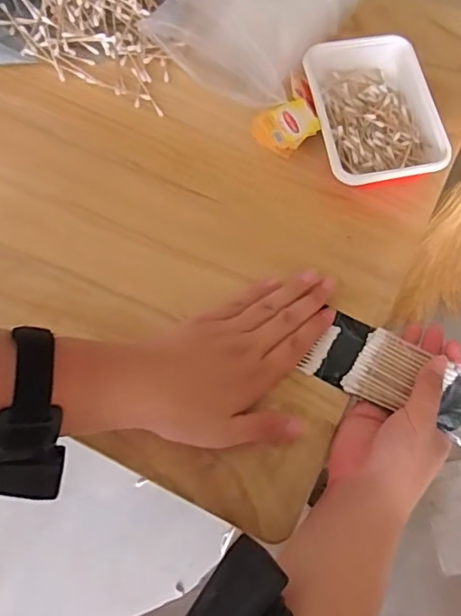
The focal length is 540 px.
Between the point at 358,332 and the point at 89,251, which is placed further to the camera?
the point at 89,251

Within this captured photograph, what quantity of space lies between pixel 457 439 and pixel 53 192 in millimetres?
427

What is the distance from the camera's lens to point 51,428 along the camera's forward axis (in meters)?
0.362

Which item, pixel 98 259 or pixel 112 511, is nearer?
pixel 98 259

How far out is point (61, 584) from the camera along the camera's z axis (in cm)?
87.4

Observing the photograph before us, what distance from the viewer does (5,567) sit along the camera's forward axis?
0.905 m

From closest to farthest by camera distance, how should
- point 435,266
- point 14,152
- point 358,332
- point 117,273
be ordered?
point 358,332 < point 117,273 < point 14,152 < point 435,266

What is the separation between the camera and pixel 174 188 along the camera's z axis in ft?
1.753

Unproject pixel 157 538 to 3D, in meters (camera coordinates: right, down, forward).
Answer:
(-0.101, 0.341, 0.873)

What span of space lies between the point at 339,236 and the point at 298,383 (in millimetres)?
141

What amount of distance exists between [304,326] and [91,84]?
350 millimetres

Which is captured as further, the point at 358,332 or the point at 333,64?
the point at 333,64

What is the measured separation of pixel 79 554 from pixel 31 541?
0.080 metres

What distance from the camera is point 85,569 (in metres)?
0.873

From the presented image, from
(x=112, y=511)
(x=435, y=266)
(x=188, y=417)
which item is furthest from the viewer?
(x=112, y=511)

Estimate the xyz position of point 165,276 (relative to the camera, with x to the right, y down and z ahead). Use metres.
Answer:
(-0.055, -0.031, 0.503)

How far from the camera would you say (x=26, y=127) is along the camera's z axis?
1.873 feet

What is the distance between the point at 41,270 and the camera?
0.514 meters

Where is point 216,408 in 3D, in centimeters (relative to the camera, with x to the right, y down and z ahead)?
(-0.7, 7.1, 40.7)

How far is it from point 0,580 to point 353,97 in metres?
0.850

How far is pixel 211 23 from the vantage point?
53.5cm

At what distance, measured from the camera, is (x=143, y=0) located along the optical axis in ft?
2.004

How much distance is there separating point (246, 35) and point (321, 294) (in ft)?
0.966
